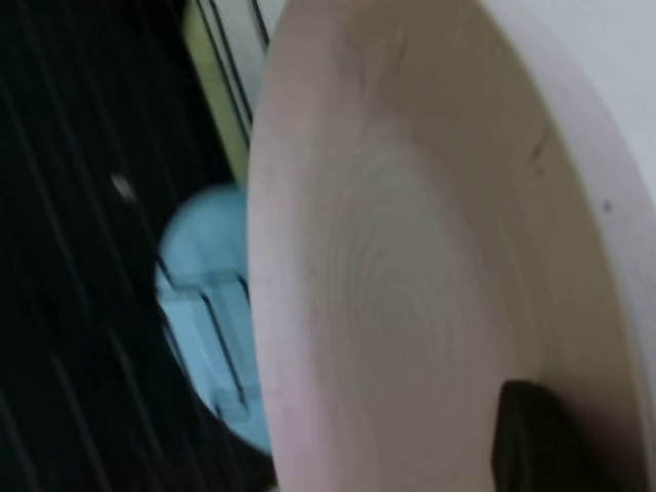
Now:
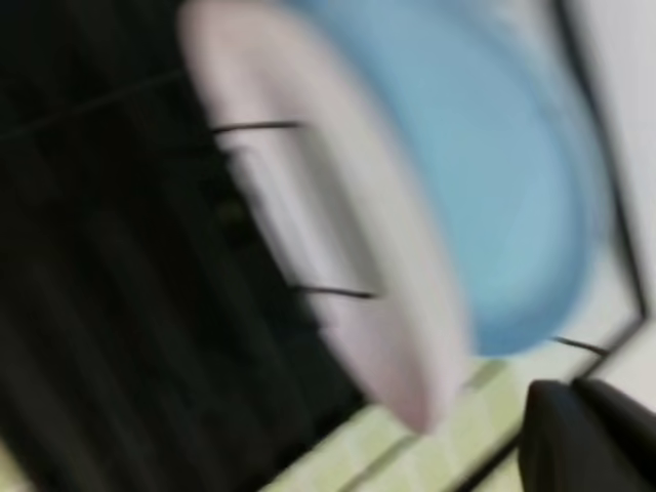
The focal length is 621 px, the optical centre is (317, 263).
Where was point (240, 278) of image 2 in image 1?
[132, 410]
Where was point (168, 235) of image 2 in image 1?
[72, 371]
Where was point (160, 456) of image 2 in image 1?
out of view
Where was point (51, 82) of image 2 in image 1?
out of view
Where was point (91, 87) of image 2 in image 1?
[17, 251]
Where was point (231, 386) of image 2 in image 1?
out of view
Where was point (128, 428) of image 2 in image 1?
out of view
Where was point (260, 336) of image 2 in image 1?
[148, 464]
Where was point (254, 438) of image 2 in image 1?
out of view
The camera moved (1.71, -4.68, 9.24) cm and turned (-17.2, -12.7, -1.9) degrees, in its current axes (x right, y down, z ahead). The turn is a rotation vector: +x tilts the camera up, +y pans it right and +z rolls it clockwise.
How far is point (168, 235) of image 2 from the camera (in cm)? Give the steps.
In image 1: (72, 371)
Lens distortion: small
With the camera's turn undone = (72, 371) rotated by (17.2, 12.7, 1.9) degrees = (222, 176)
Shift in y = 176 - 235 = -59 px
Pixels from centre = 176 - 263 = -87 px
Depth = (focal length * move down - pixels from centre * move ahead) / shift = (621 * (-4.68) - (-87) * 9.24) / (-59) = (-2906.28 - (-803.88)) / (-59) = -2102.4 / (-59) = 35.6 cm
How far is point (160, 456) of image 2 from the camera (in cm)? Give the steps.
In image 1: out of view, so can't triangulate
Depth ~ 36.6 cm
